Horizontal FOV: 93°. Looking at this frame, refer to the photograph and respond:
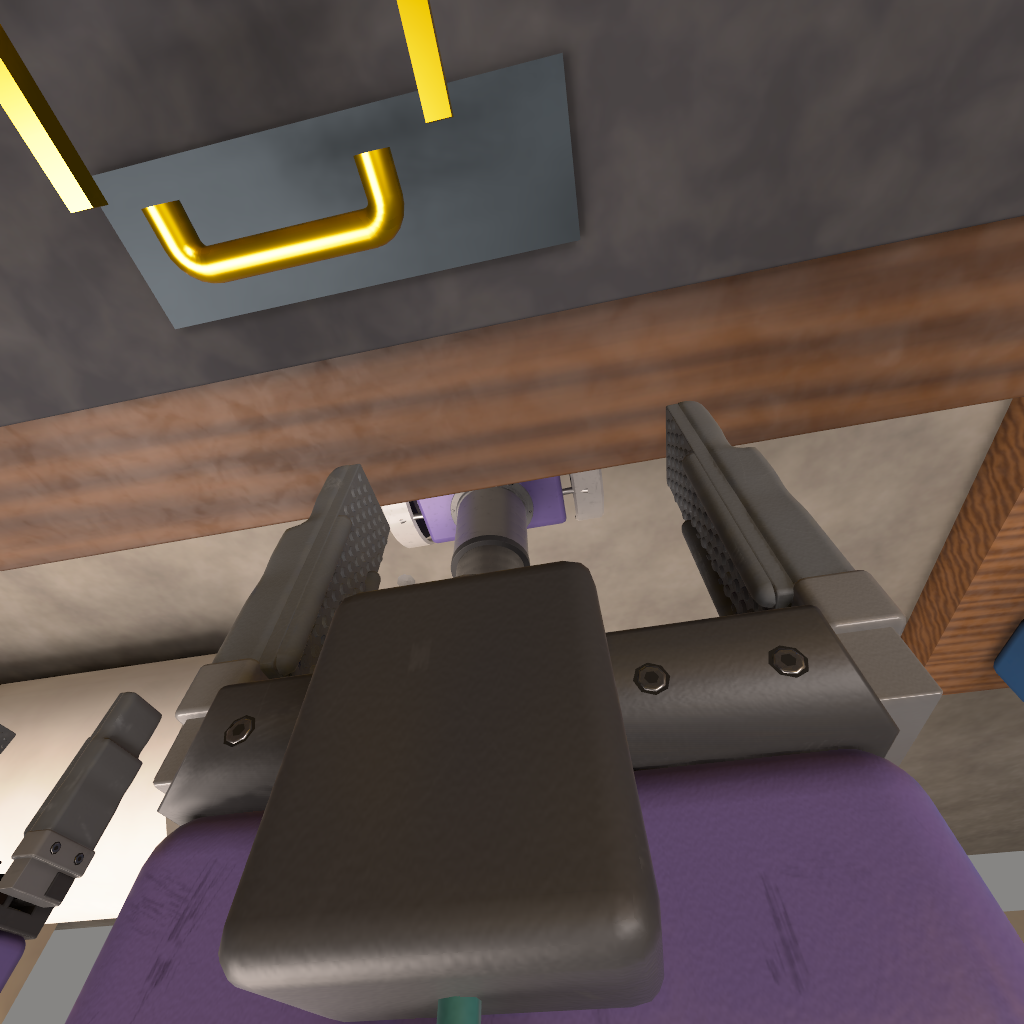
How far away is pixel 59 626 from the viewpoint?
1.954 metres

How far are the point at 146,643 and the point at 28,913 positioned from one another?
2247mm

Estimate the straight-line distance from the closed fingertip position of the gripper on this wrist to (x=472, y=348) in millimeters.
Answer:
299

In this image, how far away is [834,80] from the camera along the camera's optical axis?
307mm

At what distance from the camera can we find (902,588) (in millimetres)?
1904

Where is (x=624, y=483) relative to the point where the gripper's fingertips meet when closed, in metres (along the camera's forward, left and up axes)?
(1.416, -0.362, 0.079)

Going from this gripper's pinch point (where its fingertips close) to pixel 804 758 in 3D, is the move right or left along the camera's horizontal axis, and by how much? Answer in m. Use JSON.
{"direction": "right", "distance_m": 0.032}

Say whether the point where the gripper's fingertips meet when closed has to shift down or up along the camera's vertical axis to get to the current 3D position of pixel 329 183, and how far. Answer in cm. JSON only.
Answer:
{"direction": "up", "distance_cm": 20.7}

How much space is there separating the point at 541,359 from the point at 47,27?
14.35 inches

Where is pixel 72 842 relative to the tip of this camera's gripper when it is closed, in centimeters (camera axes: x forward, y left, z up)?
(7.8, 21.5, -17.3)

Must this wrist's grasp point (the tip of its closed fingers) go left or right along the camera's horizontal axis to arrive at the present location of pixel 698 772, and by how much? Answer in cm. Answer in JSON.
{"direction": "right", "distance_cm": 2.0}

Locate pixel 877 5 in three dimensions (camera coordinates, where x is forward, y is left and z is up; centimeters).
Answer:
(28.6, -21.5, 29.8)

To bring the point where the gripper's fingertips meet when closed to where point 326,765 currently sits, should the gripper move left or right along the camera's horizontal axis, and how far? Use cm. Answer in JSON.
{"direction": "left", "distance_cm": 1.7}

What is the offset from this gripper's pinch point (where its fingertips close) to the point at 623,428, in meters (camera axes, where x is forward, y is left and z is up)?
(0.317, -0.107, 0.068)

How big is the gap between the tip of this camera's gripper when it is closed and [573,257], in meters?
0.277

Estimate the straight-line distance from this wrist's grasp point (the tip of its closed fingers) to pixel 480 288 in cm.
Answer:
27.4

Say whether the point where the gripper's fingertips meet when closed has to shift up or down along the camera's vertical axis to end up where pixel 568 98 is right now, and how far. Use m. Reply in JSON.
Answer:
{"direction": "up", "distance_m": 0.250}

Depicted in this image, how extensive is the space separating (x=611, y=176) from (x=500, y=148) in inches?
3.09

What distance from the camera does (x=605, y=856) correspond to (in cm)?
3.3

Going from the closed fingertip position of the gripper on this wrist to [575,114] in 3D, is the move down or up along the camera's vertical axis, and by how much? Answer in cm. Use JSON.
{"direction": "up", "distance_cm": 24.4}
